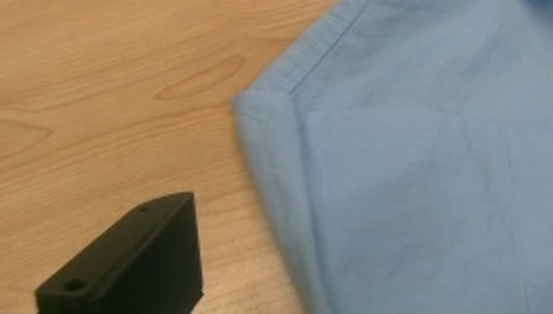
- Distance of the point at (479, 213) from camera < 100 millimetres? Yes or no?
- no
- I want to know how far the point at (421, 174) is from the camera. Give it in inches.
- It's roughly 6.1 inches from the lens.
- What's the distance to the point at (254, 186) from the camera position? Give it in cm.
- That's 15.7 centimetres.
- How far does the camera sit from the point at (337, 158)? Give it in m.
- Somewhere near 0.158 metres.
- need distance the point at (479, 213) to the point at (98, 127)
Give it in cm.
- Somewhere around 13.9 centimetres.
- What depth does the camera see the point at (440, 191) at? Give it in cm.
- Estimated at 15.1 centimetres.
